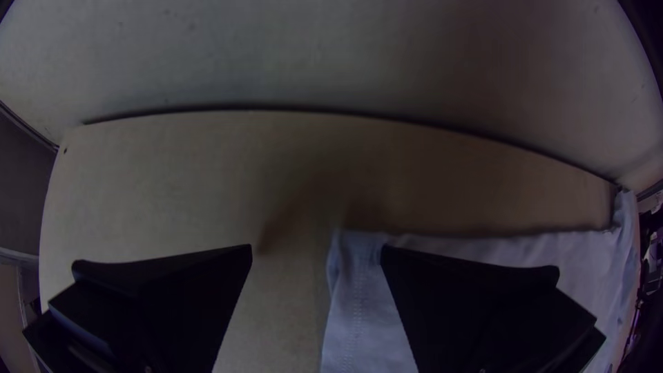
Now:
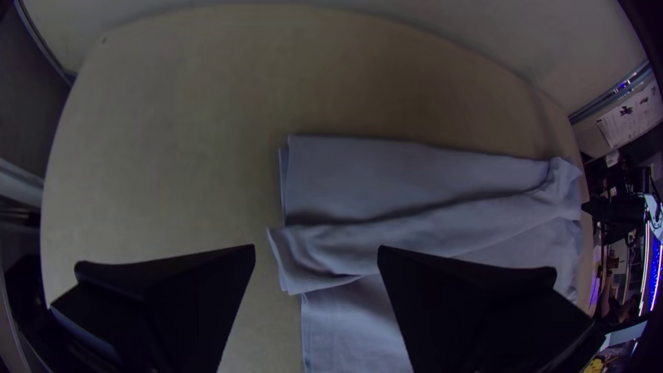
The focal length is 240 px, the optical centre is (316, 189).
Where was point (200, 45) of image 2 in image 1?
[166, 242]
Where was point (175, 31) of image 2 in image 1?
[133, 181]
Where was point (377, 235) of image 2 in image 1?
out of view
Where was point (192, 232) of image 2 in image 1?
out of view
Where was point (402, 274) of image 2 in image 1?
on the gripper
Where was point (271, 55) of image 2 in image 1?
[293, 300]
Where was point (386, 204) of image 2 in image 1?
out of view
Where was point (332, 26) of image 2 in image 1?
[424, 190]
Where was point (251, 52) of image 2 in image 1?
[256, 288]
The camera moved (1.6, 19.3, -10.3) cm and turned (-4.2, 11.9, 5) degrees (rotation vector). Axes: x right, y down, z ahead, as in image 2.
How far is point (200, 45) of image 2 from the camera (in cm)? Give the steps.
In image 1: (166, 242)
Lens distortion: too large to triangulate
Estimated depth: about 20.8 cm
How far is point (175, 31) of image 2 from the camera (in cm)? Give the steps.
In image 1: (133, 181)
Lens distortion: too large to triangulate
Estimated depth: about 20.7 cm
